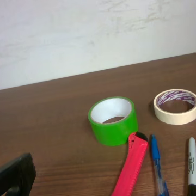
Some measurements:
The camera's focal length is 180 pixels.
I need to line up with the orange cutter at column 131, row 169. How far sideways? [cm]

right by 1.7

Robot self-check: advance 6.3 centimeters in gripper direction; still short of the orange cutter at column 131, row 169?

Yes

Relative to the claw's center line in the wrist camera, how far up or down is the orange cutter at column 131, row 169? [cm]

down by 13.8

